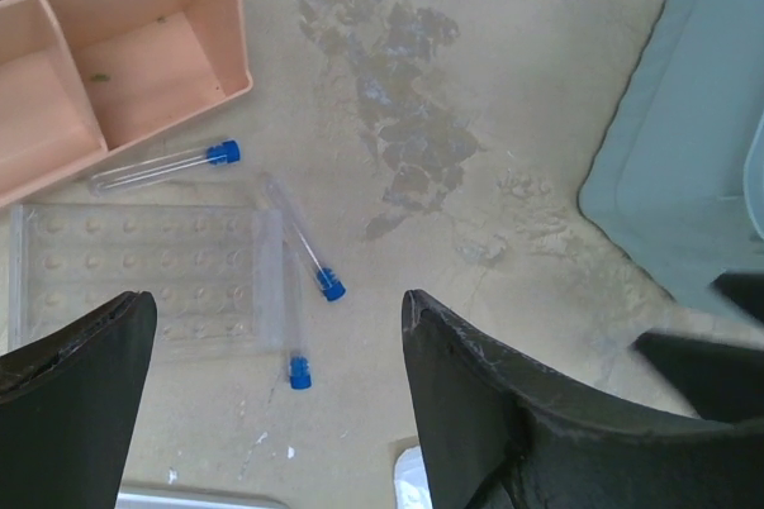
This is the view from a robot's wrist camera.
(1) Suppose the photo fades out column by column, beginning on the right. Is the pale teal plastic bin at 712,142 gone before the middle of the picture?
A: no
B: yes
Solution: B: yes
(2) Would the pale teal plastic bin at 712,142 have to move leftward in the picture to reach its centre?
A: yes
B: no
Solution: A: yes
